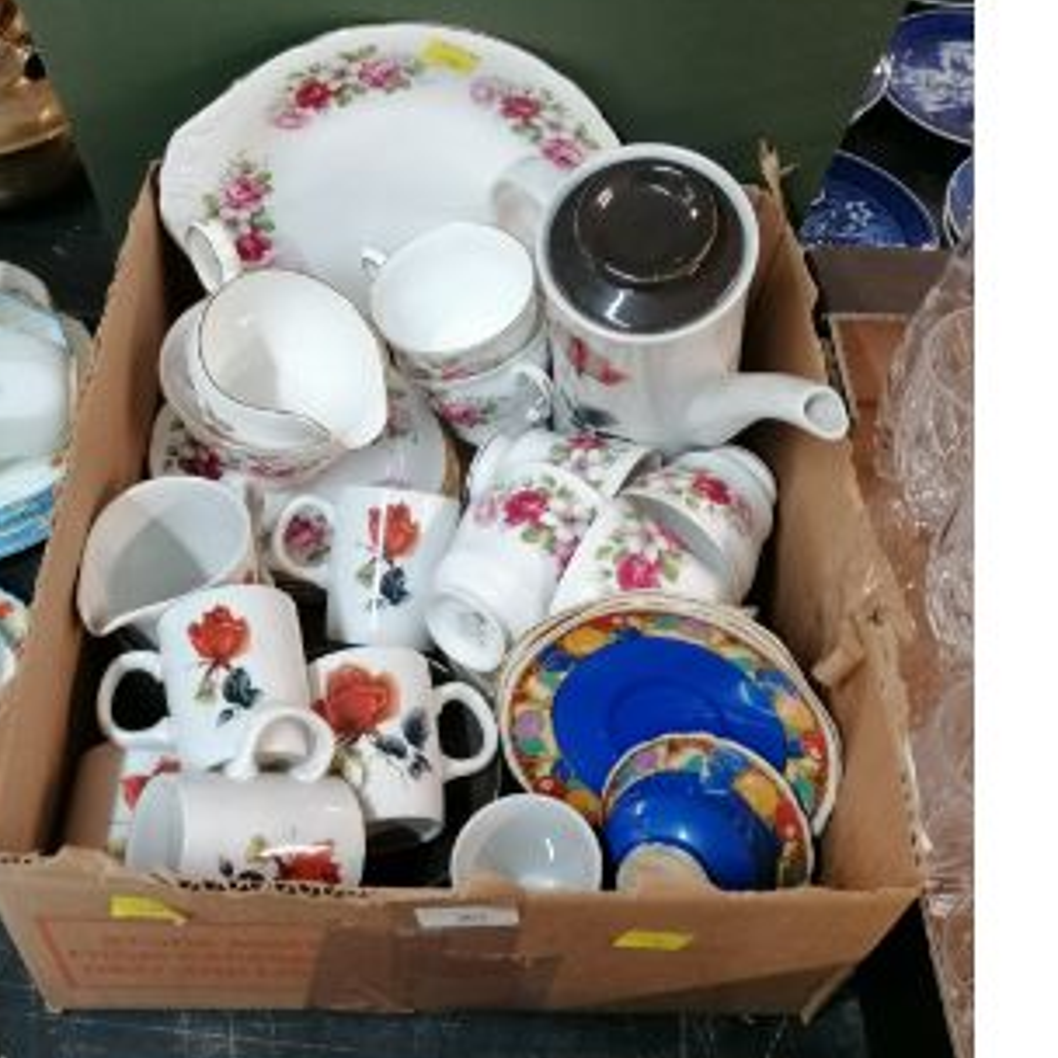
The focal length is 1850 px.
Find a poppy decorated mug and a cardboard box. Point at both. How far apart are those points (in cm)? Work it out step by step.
Poppy decorated mug: pixel (227, 687), depth ≈ 77.4 cm
Cardboard box: pixel (440, 927), depth ≈ 70.2 cm
Difference across the image ≈ 12.2 cm
Depth difference = 77.4 - 70.2 = 7.2 cm
Total distance = sqrt(difference across the image^2 + depth difference^2) = sqrt(12.2^2 + 7.2^2) = 14.2 cm
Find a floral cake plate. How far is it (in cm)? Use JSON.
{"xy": [367, 144], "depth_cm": 93.0}
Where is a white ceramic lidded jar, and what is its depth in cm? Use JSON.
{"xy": [652, 297], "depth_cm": 79.2}
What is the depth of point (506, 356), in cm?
86.4
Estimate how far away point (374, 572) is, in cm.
84.2
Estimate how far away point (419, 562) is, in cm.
84.5
